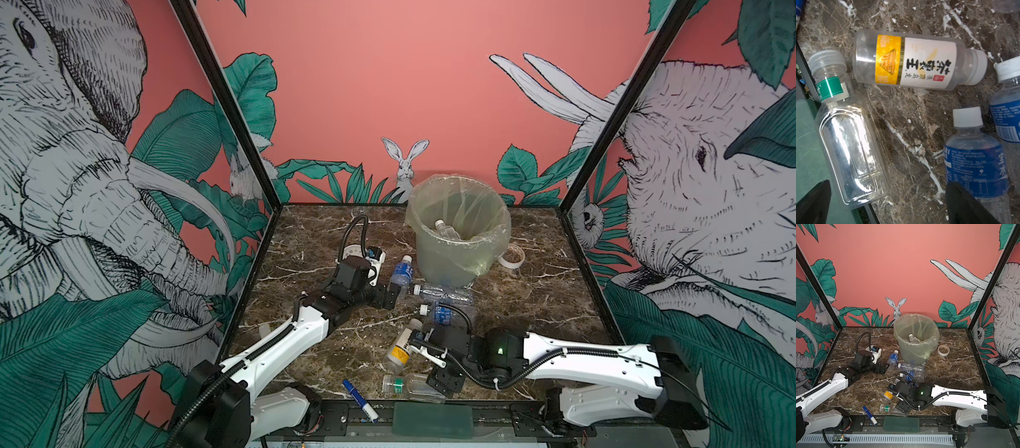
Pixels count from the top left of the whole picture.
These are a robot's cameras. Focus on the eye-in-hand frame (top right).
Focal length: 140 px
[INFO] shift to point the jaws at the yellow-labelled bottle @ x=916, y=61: 3.3 cm to the right, 6.1 cm up
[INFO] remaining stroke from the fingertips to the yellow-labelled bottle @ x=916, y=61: 9.1 cm
